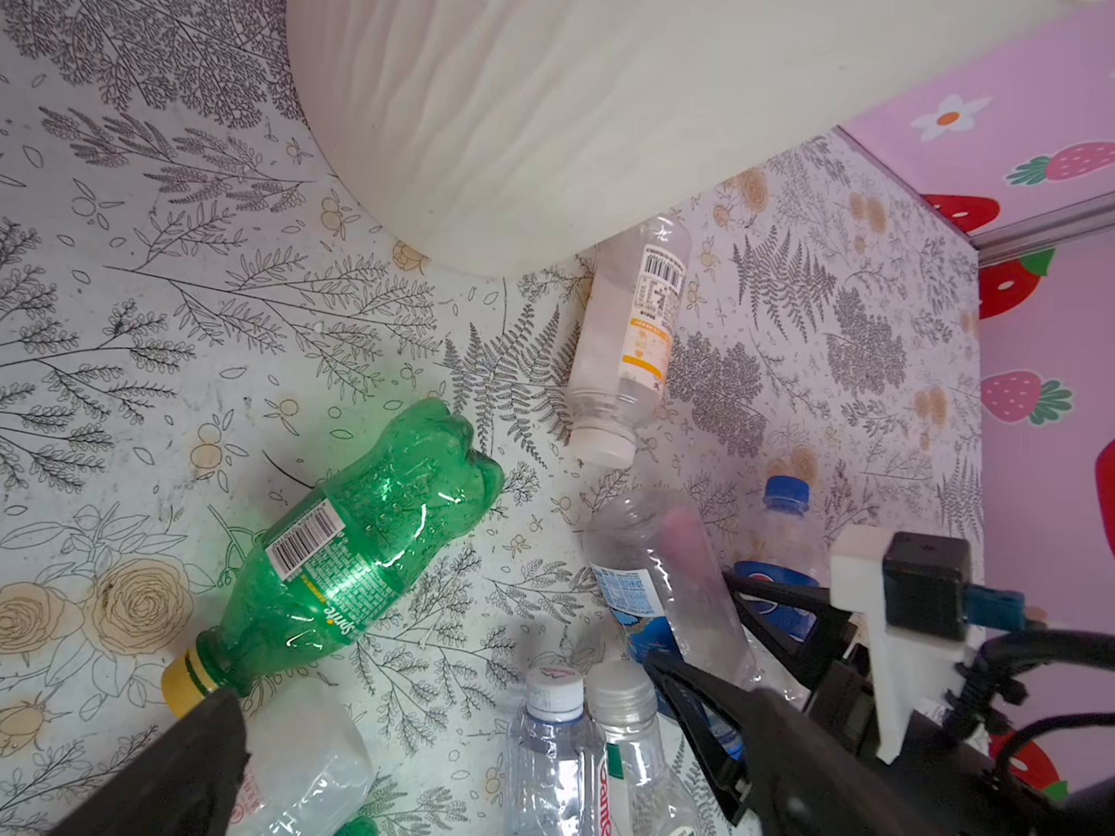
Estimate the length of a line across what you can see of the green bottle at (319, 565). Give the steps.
Real size ≈ 5.6 cm
Opposite edges: (280, 519), (369, 623)
Size in pixels = √((369 − 280)² + (623 − 519)²) = 137 px
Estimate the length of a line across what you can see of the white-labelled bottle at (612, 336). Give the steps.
Real size ≈ 5.7 cm
Opposite edges: (581, 329), (672, 349)
Size in pixels = √((672 − 581)² + (349 − 329)²) = 93 px
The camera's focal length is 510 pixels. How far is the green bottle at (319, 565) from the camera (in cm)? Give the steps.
Distance = focal length × real size ÷ size in pixels = 510 × 5.6 ÷ 137 = 20.8 cm
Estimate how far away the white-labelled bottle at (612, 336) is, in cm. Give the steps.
Distance = focal length × real size ÷ size in pixels = 510 × 5.7 ÷ 93 = 31.3 cm
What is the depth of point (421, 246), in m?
0.294
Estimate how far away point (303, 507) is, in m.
0.224
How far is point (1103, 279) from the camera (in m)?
0.633
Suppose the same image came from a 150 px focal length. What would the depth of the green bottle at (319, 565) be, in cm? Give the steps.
Distance = focal length × real size ÷ size in pixels = 150 × 5.6 ÷ 137 = 6.1 cm
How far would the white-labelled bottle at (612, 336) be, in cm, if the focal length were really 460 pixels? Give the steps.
Distance = focal length × real size ÷ size in pixels = 460 × 5.7 ÷ 93 = 28.2 cm
